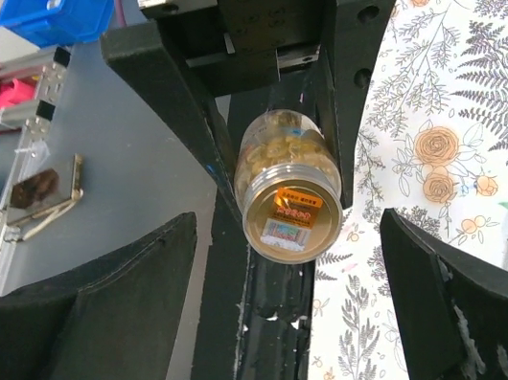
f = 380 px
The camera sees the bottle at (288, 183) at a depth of 14 centimeters.
